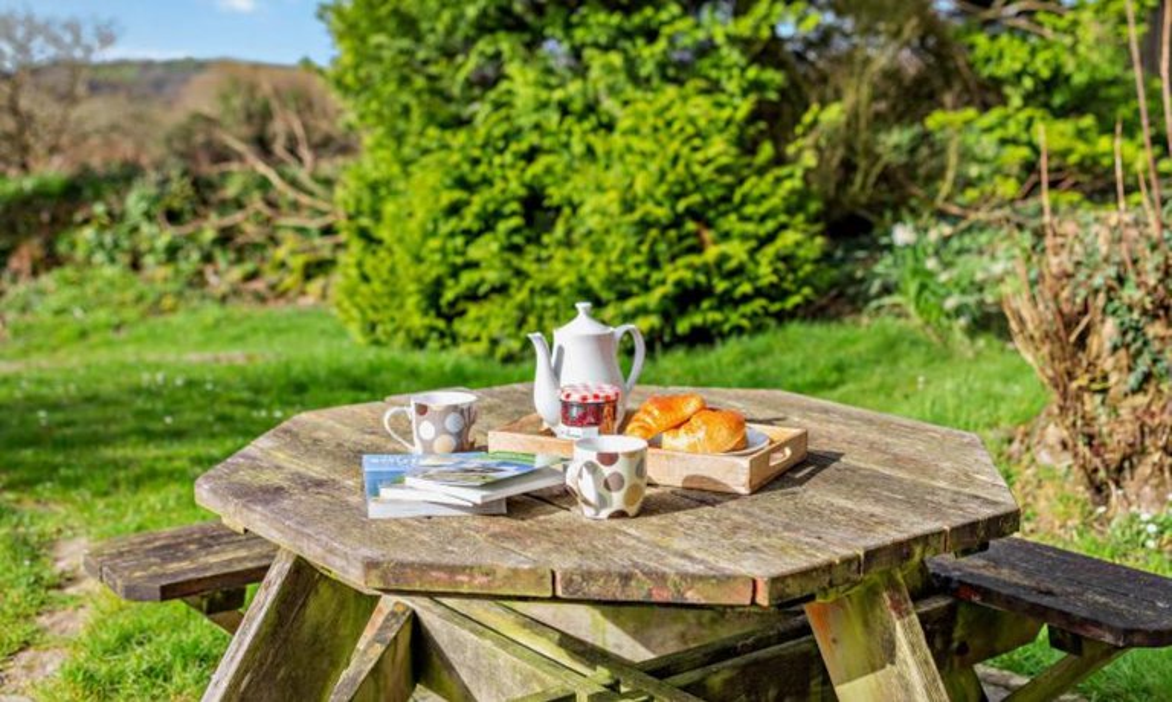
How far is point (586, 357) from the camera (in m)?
2.561
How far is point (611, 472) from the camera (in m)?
2.070
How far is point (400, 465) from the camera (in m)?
2.137
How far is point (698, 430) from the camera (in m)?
2.328
